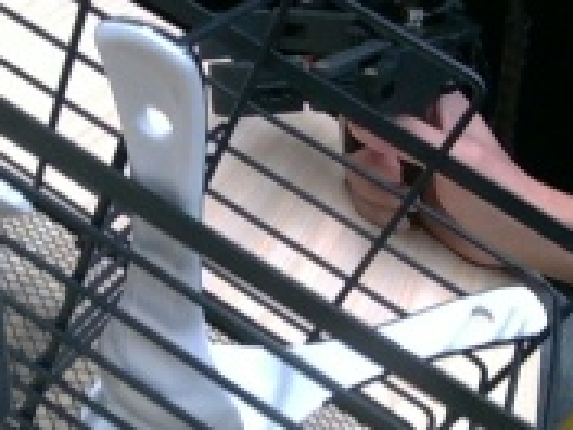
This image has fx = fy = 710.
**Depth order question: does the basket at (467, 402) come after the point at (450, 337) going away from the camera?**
nope

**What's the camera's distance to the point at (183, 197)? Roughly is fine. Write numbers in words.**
thirteen centimetres

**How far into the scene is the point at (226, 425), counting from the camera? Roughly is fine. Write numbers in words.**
seventeen centimetres

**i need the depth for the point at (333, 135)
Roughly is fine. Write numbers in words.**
forty-four centimetres

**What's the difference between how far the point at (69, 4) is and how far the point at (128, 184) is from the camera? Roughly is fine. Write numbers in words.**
thirty-one centimetres

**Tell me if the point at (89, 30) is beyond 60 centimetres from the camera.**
nope

